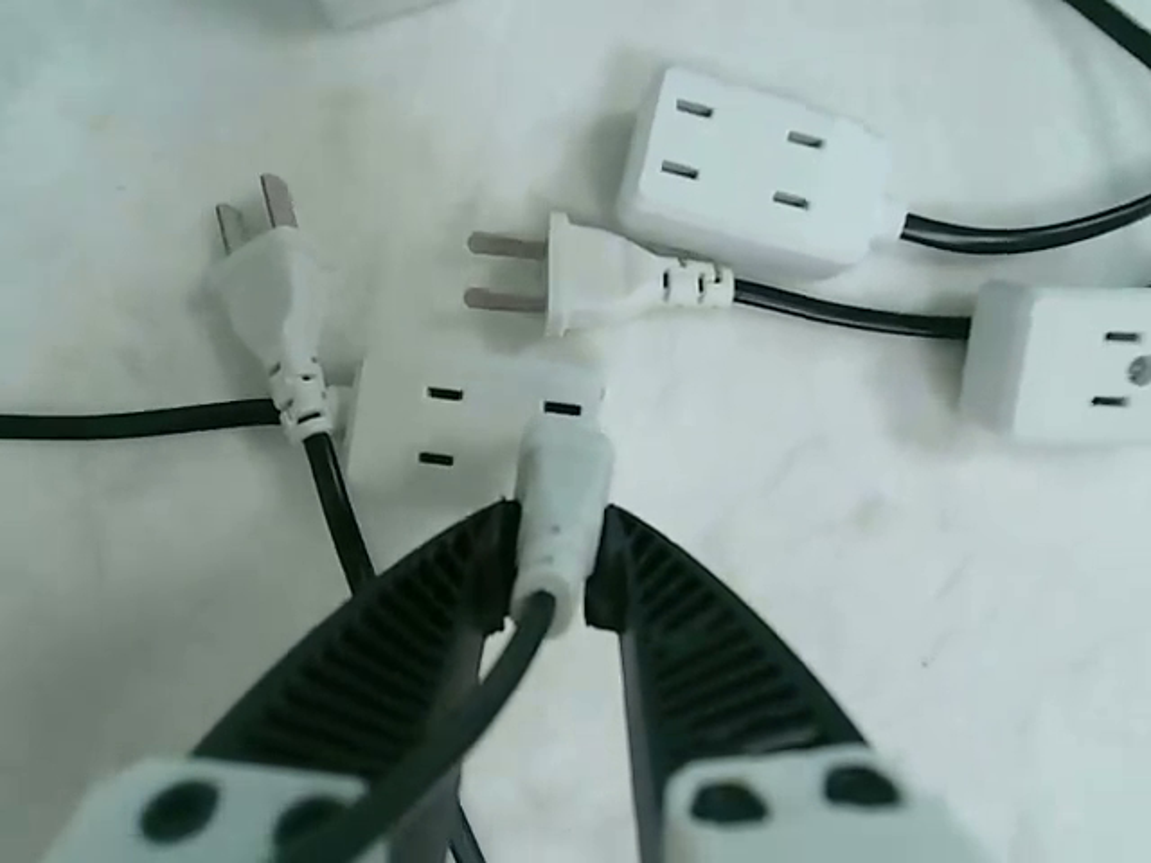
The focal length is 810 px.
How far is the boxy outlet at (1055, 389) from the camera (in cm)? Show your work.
Actual size ≈ 3.0 cm
Opposite edges: (1053, 444), (1060, 288)
Apparent size = √((1060 − 1053)² + (444 − 288)²) = 156 px
Depth = focal length × actual size ÷ apparent size = 810 × 3.0 ÷ 156 = 15.6 cm
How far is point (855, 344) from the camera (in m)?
0.177
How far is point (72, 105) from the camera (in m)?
0.182
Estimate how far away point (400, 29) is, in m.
0.182
